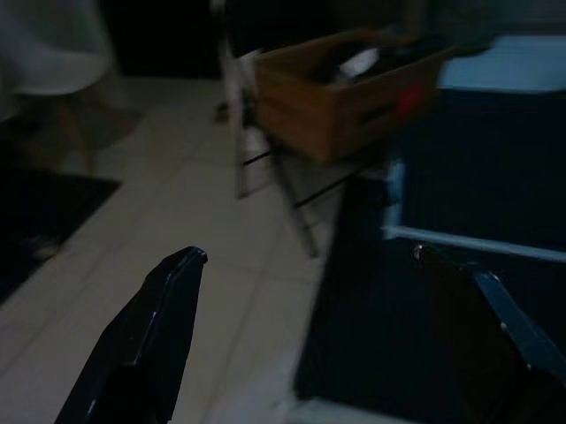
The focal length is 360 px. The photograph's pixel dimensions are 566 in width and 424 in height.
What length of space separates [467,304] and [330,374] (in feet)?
2.944

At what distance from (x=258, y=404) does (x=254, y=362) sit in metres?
0.103

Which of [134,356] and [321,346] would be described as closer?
[134,356]

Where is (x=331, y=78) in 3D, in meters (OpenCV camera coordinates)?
(0.123, -0.361, 0.963)

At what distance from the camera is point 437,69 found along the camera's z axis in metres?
0.929

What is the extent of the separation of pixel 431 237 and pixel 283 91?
694 mm

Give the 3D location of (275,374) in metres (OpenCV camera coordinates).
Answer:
(-0.024, 0.406, 0.911)

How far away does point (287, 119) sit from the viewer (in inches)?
35.90

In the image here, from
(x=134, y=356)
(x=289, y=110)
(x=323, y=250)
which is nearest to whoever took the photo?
(x=134, y=356)

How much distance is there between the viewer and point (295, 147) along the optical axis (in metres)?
0.937

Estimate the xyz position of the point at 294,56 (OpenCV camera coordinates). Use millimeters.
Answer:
(28, -441, 1017)

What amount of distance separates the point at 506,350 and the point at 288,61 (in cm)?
104.3

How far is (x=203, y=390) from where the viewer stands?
90.0cm

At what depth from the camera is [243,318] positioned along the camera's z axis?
1040mm

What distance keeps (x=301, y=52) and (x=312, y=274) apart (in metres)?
0.657

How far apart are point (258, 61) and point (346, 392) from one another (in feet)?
2.818

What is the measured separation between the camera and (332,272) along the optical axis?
1.120 m

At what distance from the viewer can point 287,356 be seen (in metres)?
0.939

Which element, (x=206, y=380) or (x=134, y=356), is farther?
(x=206, y=380)

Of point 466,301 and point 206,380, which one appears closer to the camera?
point 466,301

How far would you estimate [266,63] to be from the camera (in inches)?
37.99

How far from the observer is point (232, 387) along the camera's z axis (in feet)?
2.959

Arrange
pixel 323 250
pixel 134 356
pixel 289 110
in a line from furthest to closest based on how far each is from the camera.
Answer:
pixel 323 250 > pixel 289 110 > pixel 134 356
